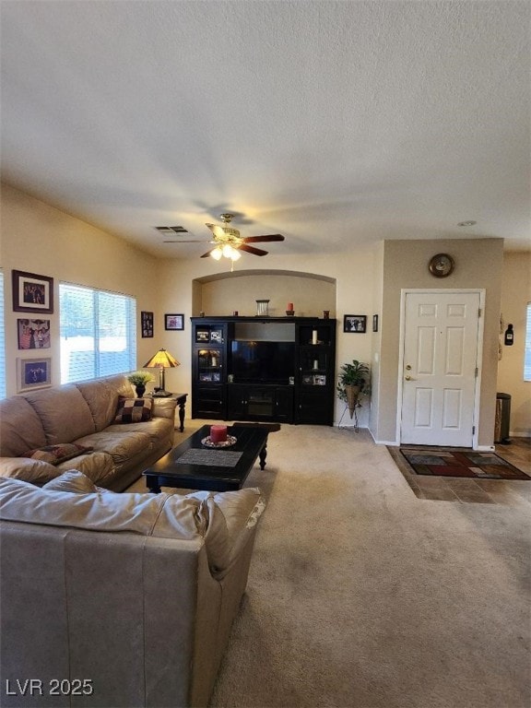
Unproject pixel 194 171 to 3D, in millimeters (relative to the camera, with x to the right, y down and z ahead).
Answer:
(-551, -1421, 2637)

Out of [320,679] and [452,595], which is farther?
[452,595]

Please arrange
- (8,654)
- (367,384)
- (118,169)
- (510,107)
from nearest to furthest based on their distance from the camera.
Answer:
(8,654), (510,107), (118,169), (367,384)

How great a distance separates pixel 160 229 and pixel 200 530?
12.6ft

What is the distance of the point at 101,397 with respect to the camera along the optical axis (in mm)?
3691

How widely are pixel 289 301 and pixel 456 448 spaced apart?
3.40 metres

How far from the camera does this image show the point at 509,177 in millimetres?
2674

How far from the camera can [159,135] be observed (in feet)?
7.04

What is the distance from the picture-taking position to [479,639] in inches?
66.4

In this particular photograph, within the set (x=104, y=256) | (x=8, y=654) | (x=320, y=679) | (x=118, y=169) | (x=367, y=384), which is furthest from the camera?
(x=367, y=384)

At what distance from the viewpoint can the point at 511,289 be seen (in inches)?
204

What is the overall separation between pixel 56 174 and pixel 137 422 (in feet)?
8.07

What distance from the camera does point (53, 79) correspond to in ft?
5.57

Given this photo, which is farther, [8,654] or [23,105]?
[23,105]

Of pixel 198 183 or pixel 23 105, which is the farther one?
pixel 198 183

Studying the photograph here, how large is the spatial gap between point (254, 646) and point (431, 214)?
3857mm

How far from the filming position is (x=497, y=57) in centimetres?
154

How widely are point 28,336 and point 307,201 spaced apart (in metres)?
2.96

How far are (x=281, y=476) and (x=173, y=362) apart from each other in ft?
7.30

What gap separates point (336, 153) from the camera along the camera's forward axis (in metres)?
2.33

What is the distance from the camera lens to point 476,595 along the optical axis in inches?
77.5

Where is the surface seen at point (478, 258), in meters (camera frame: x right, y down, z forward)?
(2.75, -1.23, 4.35)

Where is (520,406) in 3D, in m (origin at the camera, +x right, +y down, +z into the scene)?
(3.94, 0.81, 5.22)
